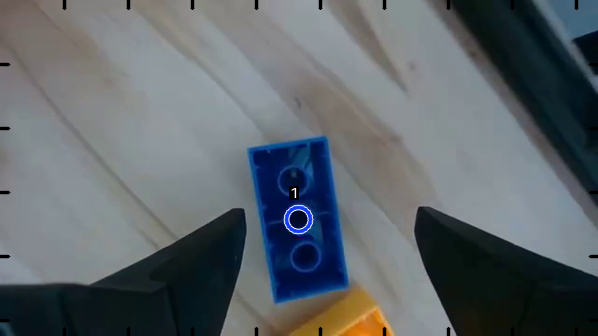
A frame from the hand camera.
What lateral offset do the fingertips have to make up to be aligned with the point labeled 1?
0.5 inches left
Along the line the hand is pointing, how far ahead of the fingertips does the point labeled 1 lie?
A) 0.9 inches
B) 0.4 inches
B
